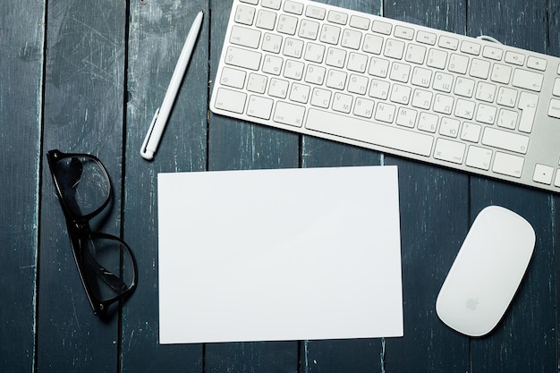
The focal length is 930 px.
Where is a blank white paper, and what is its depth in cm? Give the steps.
Position in the image: (279, 254)
Opposite edges: (159, 259), (399, 250)
Apparent size = √((399 − 159)² + (259 − 250)²) = 240 px
True size ≈ 20.9 cm
Distance = focal length × true size ÷ apparent size = 930 × 20.9 ÷ 240 = 81.0 cm
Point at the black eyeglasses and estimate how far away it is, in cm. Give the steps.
Position in the image: (86, 243)
Opposite edges: (70, 154), (114, 300)
Apparent size = √((114 − 70)² + (300 − 154)²) = 152 px
True size ≈ 13.4 cm
Distance = focal length × true size ÷ apparent size = 930 × 13.4 ÷ 152 = 82.0 cm
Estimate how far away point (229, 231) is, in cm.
81.1
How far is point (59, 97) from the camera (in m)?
0.83
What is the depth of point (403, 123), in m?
0.80
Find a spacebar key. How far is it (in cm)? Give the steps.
Position in the image: (369, 132)
Opposite edges: (307, 118), (431, 147)
Apparent size = √((431 − 307)² + (147 − 118)²) = 127 px
True size ≈ 11.0 cm
Distance = focal length × true size ÷ apparent size = 930 × 11.0 ÷ 127 = 80.6 cm
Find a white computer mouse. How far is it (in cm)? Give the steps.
Position in the image: (486, 272)
Opposite edges: (458, 331), (513, 212)
Apparent size = √((513 − 458)² + (331 − 212)²) = 131 px
True size ≈ 11.2 cm
Distance = focal length × true size ÷ apparent size = 930 × 11.2 ÷ 131 = 79.5 cm
